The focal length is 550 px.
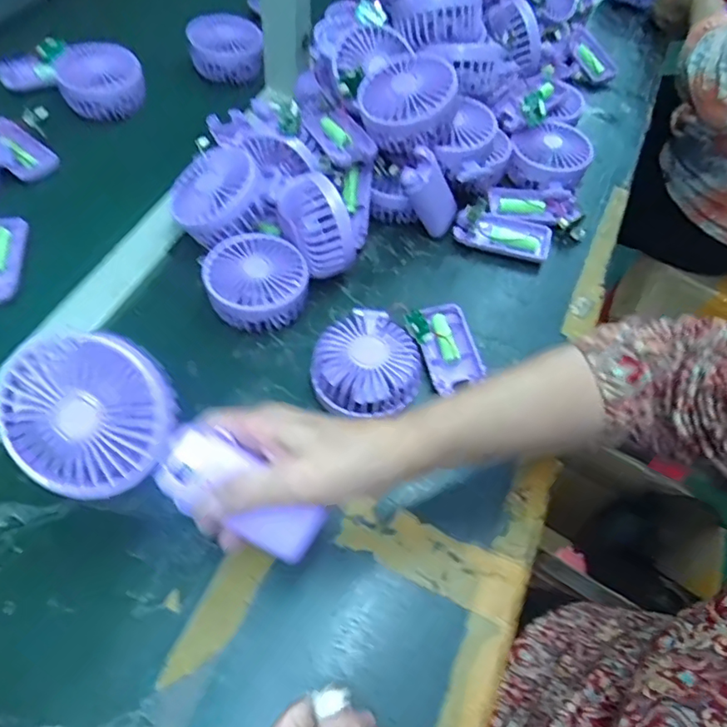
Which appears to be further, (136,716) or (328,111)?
(328,111)

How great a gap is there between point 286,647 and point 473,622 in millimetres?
127

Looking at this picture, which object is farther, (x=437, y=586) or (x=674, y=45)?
(x=674, y=45)

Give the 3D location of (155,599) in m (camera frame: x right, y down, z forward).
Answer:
(-0.140, 0.159, 0.363)

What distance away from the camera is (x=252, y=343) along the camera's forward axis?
0.491 meters

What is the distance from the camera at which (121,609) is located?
35.7 centimetres

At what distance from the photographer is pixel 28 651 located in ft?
1.113

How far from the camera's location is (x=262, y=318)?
480 mm

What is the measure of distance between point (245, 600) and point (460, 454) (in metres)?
0.179

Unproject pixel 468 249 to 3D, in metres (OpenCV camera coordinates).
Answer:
(0.108, -0.116, 0.576)

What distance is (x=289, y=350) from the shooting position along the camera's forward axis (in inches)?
19.24

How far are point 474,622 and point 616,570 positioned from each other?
30.95 inches

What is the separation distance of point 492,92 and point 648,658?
0.553 metres

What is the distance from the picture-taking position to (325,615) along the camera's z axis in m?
0.364

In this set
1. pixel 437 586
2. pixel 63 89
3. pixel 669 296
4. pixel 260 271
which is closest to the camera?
pixel 437 586

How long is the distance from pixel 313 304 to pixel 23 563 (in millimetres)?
306

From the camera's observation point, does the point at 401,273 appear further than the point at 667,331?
Yes

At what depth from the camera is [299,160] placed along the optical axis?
526mm

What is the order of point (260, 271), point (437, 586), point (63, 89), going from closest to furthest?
point (437, 586), point (260, 271), point (63, 89)

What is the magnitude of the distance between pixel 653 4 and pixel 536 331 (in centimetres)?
70.7

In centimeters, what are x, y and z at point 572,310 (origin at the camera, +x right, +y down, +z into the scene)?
(20.2, -5.0, 53.8)

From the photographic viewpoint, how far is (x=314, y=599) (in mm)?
370

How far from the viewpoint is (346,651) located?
0.354 m
